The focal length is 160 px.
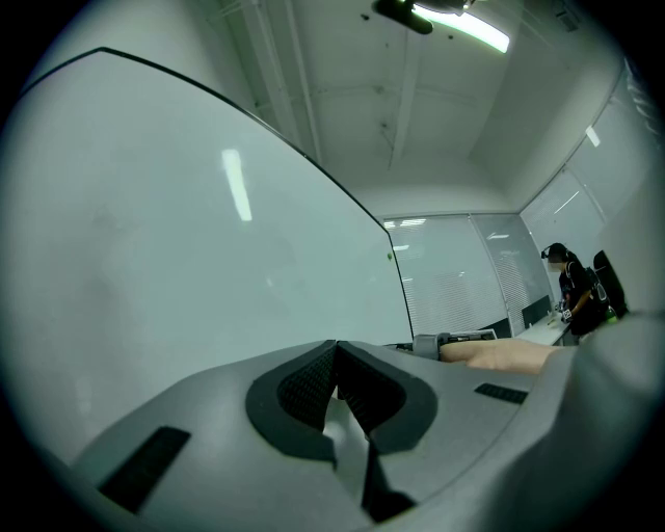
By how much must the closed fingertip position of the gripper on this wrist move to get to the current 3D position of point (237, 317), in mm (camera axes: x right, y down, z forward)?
(-109, 2, 33)

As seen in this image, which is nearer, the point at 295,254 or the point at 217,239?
the point at 217,239

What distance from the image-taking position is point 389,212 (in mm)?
1673

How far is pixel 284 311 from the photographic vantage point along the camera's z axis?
19.1 cm

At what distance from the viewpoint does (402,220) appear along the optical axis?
164.3cm

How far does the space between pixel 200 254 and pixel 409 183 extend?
2247 millimetres

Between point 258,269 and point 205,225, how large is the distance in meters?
0.08

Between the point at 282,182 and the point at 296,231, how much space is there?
0.334 feet

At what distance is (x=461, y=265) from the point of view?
4.650 feet

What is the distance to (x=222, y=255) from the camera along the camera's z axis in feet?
0.49

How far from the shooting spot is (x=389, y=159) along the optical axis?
1950 millimetres

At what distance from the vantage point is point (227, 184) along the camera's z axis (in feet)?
0.57

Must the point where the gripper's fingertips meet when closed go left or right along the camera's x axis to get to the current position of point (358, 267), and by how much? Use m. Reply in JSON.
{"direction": "right", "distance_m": 0.053}

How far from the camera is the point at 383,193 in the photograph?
176.3 cm

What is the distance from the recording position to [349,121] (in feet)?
5.05

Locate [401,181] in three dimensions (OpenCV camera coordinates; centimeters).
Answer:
(86.4, -108.0, 180.5)

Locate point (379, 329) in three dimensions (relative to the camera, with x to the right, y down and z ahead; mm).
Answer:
(116, 169, 379)

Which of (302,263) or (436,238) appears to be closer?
(302,263)

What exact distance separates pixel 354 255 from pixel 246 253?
0.893 ft

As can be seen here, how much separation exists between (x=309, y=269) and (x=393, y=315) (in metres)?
0.37

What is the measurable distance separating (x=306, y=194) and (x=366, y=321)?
12.09 inches

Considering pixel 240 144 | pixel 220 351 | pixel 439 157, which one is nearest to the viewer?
pixel 220 351

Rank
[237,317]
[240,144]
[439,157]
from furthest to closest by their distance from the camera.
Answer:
1. [439,157]
2. [240,144]
3. [237,317]

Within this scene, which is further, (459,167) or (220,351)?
(459,167)

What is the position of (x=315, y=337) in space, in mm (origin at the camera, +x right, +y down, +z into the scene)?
(-28, 107, 217)

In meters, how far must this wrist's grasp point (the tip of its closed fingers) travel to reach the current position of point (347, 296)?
0.20

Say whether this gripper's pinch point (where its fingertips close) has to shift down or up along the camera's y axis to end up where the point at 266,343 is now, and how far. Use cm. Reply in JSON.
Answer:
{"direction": "down", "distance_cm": 3.6}
